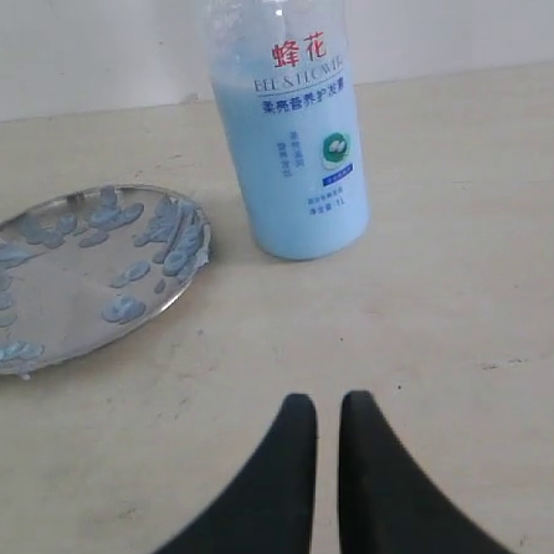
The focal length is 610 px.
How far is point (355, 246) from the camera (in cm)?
43.4
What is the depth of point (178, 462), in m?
0.31
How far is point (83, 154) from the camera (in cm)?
61.7
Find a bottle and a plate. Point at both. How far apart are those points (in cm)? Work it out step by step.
Bottle: pixel (278, 59), depth ≈ 33.7 cm
Plate: pixel (82, 267), depth ≈ 45.7 cm
Difference across the image ≈ 19.3 cm
Depth difference = 45.7 − 33.7 = 12.0 cm
Straight-line distance = √(difference across the image² + depth difference²) = √(19.3² + 12.0²) = 22.7 cm
